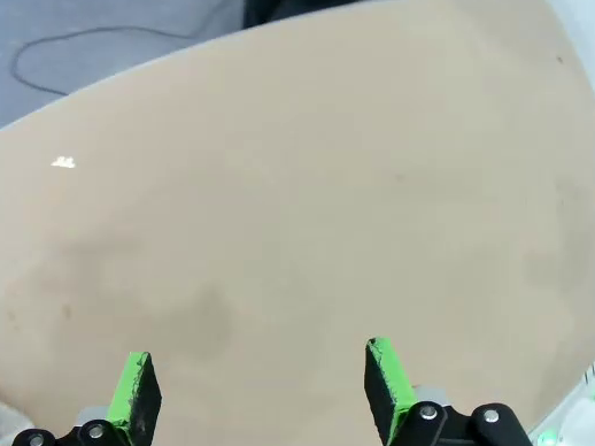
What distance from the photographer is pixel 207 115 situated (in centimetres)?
39.0

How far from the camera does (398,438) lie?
8.8 centimetres

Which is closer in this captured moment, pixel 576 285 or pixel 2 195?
pixel 2 195

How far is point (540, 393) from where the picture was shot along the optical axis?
46.5cm

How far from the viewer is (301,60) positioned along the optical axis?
1.392ft

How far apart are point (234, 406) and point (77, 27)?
54.50 inches

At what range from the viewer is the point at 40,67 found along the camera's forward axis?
1.148 m

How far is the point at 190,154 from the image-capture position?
1.248 ft

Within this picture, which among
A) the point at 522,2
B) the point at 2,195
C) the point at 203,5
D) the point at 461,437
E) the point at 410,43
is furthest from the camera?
the point at 203,5

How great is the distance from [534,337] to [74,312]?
21.07 inches

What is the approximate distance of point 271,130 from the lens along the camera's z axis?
40.5 centimetres

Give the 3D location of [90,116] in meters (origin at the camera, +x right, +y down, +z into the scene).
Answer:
(-0.198, -0.105, 0.359)

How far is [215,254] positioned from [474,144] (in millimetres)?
333

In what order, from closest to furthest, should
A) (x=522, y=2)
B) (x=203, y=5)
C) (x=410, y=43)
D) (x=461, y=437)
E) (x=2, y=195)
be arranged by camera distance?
(x=461, y=437), (x=2, y=195), (x=410, y=43), (x=522, y=2), (x=203, y=5)

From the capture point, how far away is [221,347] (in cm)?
36.7

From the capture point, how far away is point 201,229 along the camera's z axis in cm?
37.5

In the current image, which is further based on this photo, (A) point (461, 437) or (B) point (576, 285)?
(B) point (576, 285)

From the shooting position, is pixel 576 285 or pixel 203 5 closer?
pixel 576 285

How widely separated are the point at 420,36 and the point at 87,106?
39.4 cm

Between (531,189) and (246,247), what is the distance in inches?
14.97

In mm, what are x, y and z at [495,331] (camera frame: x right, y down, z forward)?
(240, 127, 451)

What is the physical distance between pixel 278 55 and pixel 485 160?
0.901 feet

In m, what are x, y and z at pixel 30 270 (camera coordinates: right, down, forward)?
(-0.246, 0.041, 0.328)
